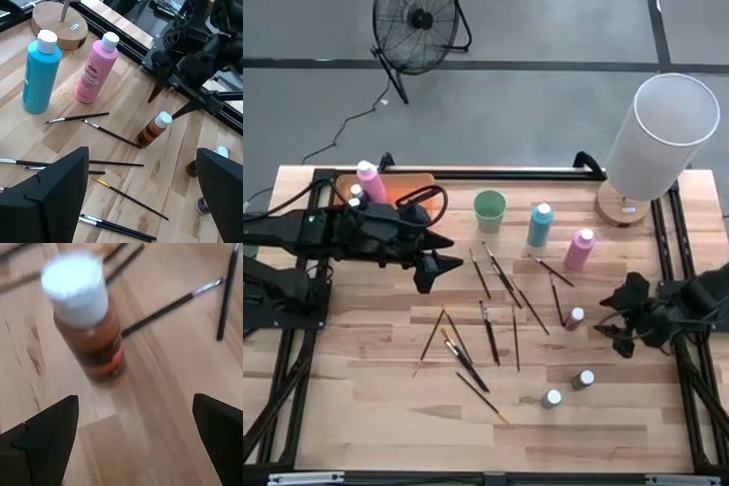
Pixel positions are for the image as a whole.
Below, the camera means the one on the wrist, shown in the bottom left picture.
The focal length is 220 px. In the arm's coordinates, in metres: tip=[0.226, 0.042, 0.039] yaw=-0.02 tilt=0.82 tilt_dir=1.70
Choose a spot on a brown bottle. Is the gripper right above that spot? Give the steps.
Brown bottle: pixel (86, 318)
Where the gripper would land: (145, 422)
Offset right in the image ≈ -0.021 m
Offset up in the image ≈ 0.030 m
Image right, in the arm's axes = (cos(yaw), sin(yaw)) = (cos(-0.02), sin(-0.02)) = (1.000, -0.020)
Image up, in the arm's axes = (-sin(yaw), cos(yaw)) = (0.020, 1.000)
Move = offset right × image right + offset up × image up = -0.021 × (1.000, -0.020) + 0.030 × (0.020, 1.000) = (-0.020, 0.030) m
Goal = tip + move = (0.226, 0.042) + (-0.020, 0.030) = (0.206, 0.072) m
Distance to move = √((-0.020)² + 0.030²) = 0.036 m
Lined up (within 0.02 m)? 0.036 ≥ 0.02, so no
